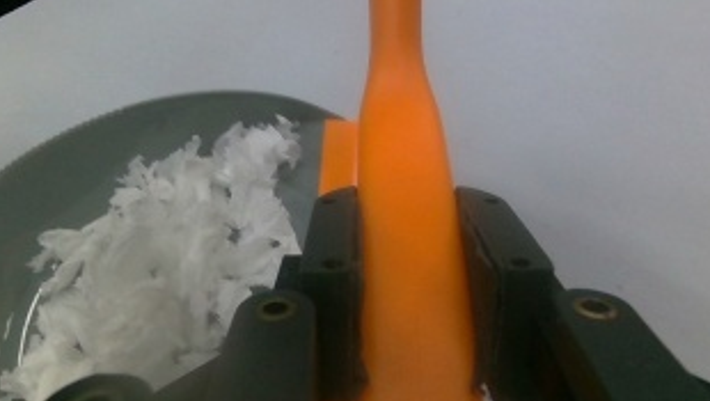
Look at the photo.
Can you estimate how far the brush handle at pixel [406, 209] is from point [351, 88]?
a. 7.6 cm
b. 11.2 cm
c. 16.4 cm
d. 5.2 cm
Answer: c
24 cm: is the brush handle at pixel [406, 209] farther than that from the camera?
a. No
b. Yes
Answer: a
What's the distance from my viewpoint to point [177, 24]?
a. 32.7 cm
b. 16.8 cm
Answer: a
